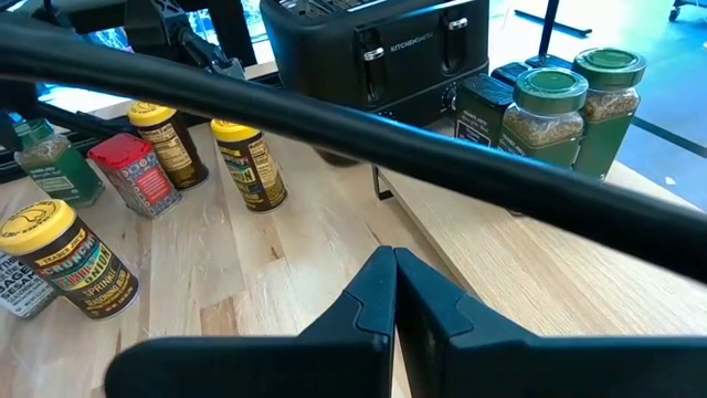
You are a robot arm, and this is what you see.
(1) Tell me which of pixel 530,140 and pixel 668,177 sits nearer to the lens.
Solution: Pixel 530,140.
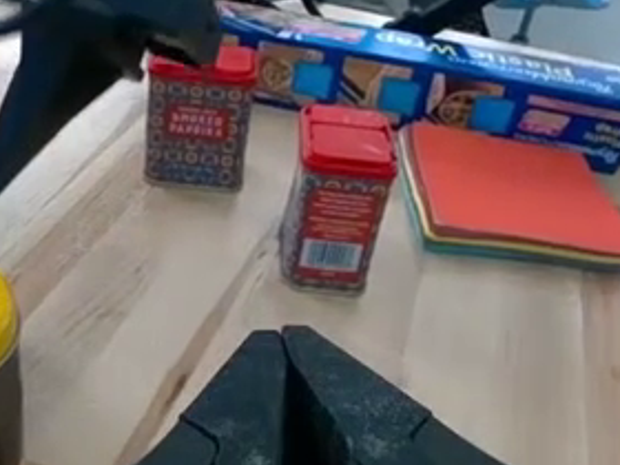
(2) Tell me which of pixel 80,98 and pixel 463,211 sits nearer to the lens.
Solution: Pixel 80,98.
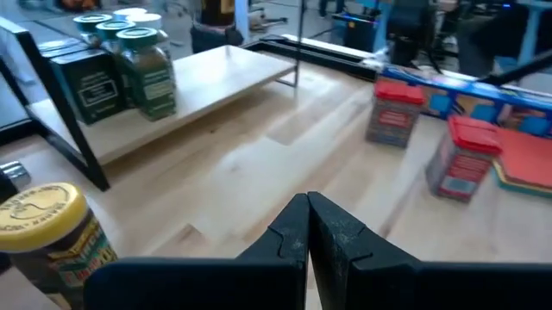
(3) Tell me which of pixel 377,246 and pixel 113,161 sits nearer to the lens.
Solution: Pixel 377,246.
